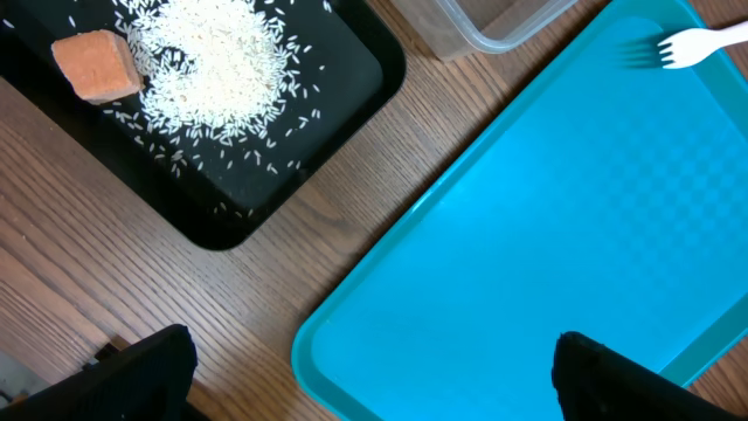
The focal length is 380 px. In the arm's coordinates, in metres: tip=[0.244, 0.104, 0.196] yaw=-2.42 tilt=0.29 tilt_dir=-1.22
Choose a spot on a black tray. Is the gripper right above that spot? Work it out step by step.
Black tray: at (357, 48)
Spot straight below the gripper: (345, 206)
Error right in the picture ≈ 0.009 m
Error up in the picture ≈ 0.116 m
Picture right, in the arm's axes = (cos(yaw), sin(yaw)) = (cos(-2.42), sin(-2.42)) = (-0.751, -0.661)
Picture up, in the arm's axes = (-sin(yaw), cos(yaw)) = (0.661, -0.751)
Move = error right × picture right + error up × picture up = 0.009 × (-0.751, -0.661) + 0.116 × (0.661, -0.751) = (0.070, -0.093) m
New position = tip + move = (0.244, 0.104) + (0.070, -0.093) = (0.314, 0.011) m
Length of the move = √(0.070² + (-0.093)²) = 0.116 m
Lined up (within 0.02 m)? 0.116 ≥ 0.02, so no
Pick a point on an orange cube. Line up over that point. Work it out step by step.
Orange cube: at (91, 54)
Spot straight below the gripper: (345, 206)
Error right in the picture ≈ -0.157 m
Error up in the picture ≈ 0.103 m
Picture right, in the arm's axes = (cos(yaw), sin(yaw)) = (cos(-2.42), sin(-2.42)) = (-0.751, -0.661)
Picture up, in the arm's axes = (-sin(yaw), cos(yaw)) = (0.661, -0.751)
Move = error right × picture right + error up × picture up = -0.157 × (-0.751, -0.661) + 0.103 × (0.661, -0.751) = (0.186, 0.026) m
New position = tip + move = (0.244, 0.104) + (0.186, 0.026) = (0.430, 0.130) m
Length of the move = √(0.186² + 0.026²) = 0.188 m
Lined up before moving (within 0.02 m)? 0.188 ≥ 0.02, so no
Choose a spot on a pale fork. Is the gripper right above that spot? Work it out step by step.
Pale fork: at (694, 42)
Spot straight below the gripper: (345, 206)
Error right in the picture ≈ 0.250 m
Error up in the picture ≈ 0.122 m
Picture right, in the arm's axes = (cos(yaw), sin(yaw)) = (cos(-2.42), sin(-2.42)) = (-0.751, -0.661)
Picture up, in the arm's axes = (-sin(yaw), cos(yaw)) = (0.661, -0.751)
Move = error right × picture right + error up × picture up = 0.250 × (-0.751, -0.661) + 0.122 × (0.661, -0.751) = (-0.107, -0.257) m
New position = tip + move = (0.244, 0.104) + (-0.107, -0.257) = (0.137, -0.153) m
Length of the move = √((-0.107)² + (-0.257)²) = 0.278 m
Lined up (within 0.02 m)? 0.278 ≥ 0.02, so no
